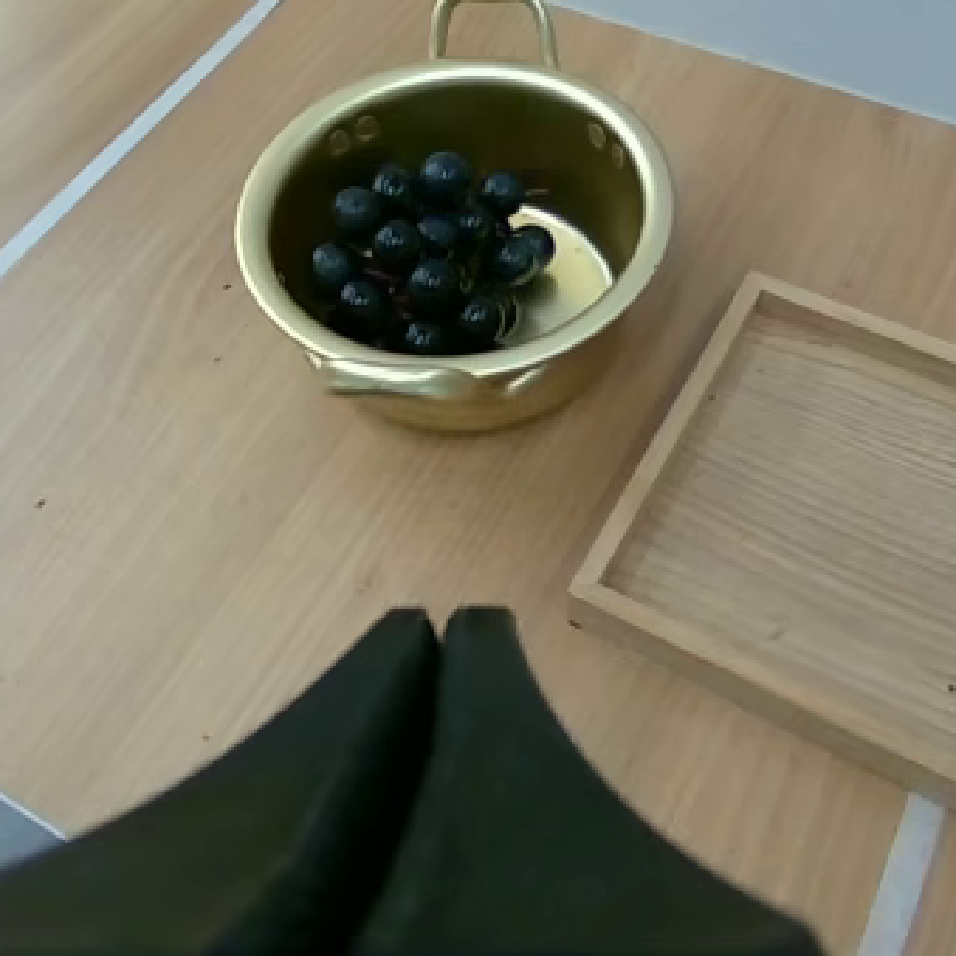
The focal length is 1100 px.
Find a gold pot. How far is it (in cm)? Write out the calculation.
Position in the image: (534, 122)
Edges: (345, 87), (586, 378)
Span in pixels = √((586 - 345)² + (378 - 87)²) = 378 px
True span ≈ 16.1 cm
Distance from the camera = focal length · true span / span in pixels = 1100 · 16.1 / 378 = 46.9 cm
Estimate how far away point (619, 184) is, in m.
0.45
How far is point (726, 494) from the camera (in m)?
0.41
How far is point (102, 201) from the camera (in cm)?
52.5
